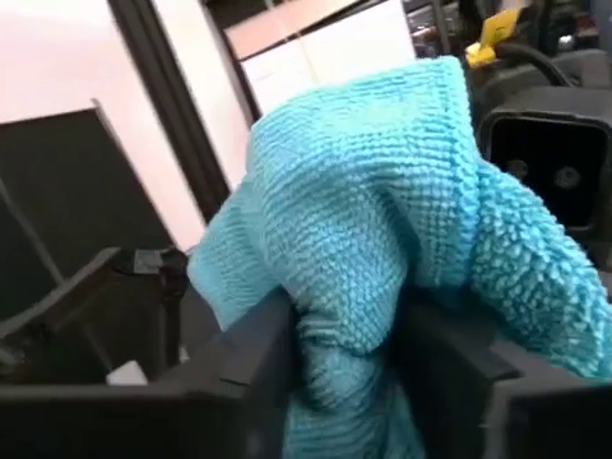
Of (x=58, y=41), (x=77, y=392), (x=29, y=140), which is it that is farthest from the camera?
(x=58, y=41)

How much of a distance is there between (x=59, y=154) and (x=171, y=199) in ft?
2.709

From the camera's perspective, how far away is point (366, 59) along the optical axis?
312.0cm

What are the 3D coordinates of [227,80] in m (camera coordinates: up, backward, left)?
(1.237, -3.449, 0.652)

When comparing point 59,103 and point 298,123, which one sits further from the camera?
point 59,103

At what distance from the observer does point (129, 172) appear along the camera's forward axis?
277.3 cm

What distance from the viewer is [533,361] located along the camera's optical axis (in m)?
0.065

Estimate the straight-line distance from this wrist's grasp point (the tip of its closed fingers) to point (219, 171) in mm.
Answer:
379

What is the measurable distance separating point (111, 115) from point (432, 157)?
3.140 m

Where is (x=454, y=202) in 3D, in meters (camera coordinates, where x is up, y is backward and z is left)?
(0.005, -0.082, -0.030)

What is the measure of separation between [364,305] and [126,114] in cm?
314.0

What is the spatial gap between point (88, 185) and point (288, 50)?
72.78 inches

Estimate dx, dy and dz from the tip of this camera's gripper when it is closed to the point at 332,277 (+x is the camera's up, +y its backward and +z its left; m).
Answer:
(0.009, 0.023, 0.006)

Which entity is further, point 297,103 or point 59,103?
point 59,103

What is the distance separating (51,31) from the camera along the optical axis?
8.230ft

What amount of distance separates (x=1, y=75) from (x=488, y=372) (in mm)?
2867

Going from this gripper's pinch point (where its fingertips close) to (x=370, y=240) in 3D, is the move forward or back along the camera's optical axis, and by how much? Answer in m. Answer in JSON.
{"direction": "back", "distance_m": 0.022}

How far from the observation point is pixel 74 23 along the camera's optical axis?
8.659 feet

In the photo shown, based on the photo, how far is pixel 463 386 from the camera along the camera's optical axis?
0.066 metres

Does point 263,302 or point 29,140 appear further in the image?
point 29,140

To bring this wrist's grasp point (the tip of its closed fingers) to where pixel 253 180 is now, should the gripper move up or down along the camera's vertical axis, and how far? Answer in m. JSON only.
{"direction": "up", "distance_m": 0.030}

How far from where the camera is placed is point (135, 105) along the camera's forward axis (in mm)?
2872

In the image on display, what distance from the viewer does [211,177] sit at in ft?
1.490

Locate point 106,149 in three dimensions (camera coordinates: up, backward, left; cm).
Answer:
(51.2, -266.0, 128.2)

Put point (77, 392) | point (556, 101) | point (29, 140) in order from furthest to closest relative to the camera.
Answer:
1. point (29, 140)
2. point (556, 101)
3. point (77, 392)

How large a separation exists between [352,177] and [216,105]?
3386mm

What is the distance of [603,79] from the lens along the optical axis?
0.722ft
